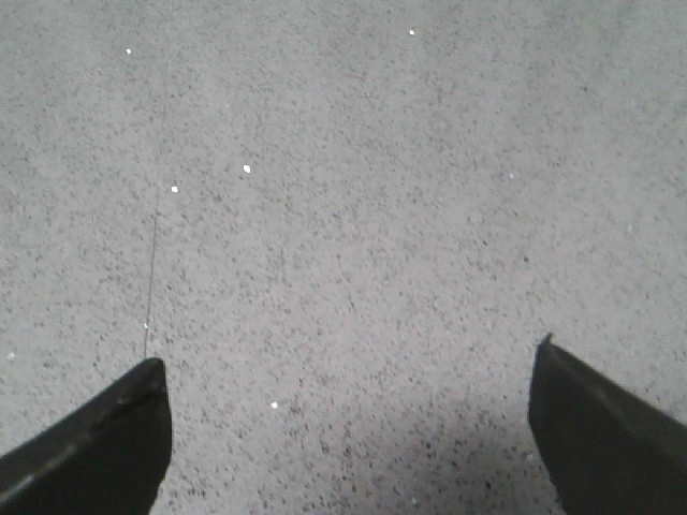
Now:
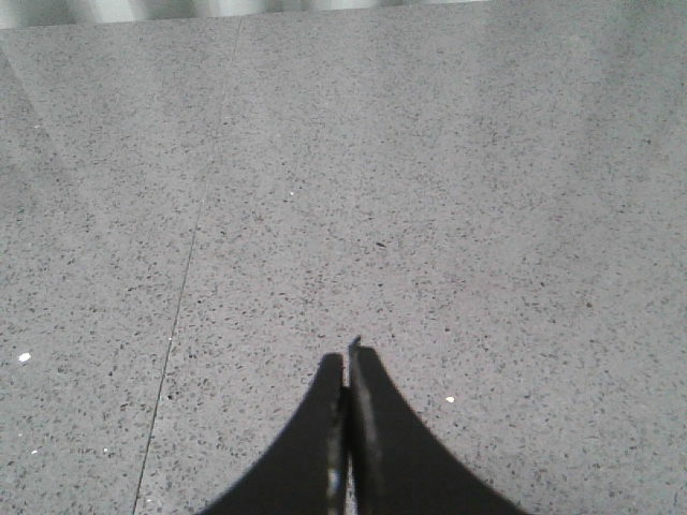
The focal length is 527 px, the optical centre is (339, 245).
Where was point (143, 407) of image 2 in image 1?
hidden
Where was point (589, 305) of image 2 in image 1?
[526, 257]
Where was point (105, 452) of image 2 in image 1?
hidden
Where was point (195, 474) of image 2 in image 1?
[185, 447]
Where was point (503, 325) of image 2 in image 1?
[450, 284]
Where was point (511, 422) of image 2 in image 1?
[458, 372]
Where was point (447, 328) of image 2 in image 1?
[400, 292]
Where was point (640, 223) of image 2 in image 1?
[573, 172]
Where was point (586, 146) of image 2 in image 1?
[526, 94]
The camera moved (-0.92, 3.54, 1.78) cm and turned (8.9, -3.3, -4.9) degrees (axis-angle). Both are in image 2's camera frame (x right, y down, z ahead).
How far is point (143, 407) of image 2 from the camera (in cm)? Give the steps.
Same point in image 1: hidden, so can't triangulate
Estimated depth ~ 27.0 cm
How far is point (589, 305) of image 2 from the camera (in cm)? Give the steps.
Same point in image 1: (526, 257)
Lens distortion: small
Corrected for the turn = (526, 257) rotated by (-8.9, 3.3, 4.9) degrees = (559, 359)
Parallax in y = 359 - 305 = 54 px
Pixels from centre = 359 - 245 = 114 px
Depth = (focal length * move down - pixels from centre * move ahead) / parallax = (527 * 3.54 - 114 * 1.78) / 54 = (1865.58 - 202.92) / 54 = 1662.66 / 54 = 30.8 cm
